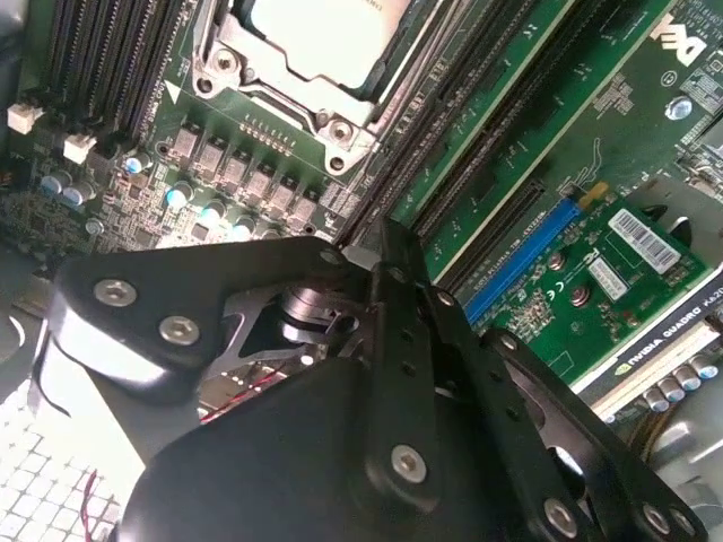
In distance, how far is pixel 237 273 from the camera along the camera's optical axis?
96 mm

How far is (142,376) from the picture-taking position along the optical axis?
2.74 inches

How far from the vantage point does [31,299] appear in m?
0.19

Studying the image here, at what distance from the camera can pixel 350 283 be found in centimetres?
12.4

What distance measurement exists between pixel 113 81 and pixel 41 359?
127 mm

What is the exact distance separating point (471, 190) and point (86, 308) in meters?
0.14

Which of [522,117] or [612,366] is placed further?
[522,117]

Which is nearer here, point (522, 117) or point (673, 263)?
point (673, 263)

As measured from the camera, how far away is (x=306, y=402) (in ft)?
0.25

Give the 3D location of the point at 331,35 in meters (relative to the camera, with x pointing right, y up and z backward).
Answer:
(-0.009, 0.077, -0.147)

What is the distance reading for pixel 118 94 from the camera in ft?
0.54

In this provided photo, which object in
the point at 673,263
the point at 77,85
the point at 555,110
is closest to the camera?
the point at 673,263

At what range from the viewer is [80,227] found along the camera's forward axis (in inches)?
7.85

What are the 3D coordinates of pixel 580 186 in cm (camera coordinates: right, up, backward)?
(8.7, 3.2, -17.6)

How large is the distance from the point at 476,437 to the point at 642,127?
14.1 centimetres

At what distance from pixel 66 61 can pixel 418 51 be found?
12.8 centimetres

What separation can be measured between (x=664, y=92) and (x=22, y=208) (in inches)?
10.35

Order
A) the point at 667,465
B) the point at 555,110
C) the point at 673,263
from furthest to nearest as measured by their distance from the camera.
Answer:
1. the point at 667,465
2. the point at 555,110
3. the point at 673,263

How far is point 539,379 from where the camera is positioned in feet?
0.37

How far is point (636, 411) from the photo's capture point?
23.1 cm

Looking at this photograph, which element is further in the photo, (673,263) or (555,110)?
(555,110)

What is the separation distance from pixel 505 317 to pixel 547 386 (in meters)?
0.07

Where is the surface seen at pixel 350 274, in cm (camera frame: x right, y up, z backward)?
(-0.3, -0.2, -12.5)
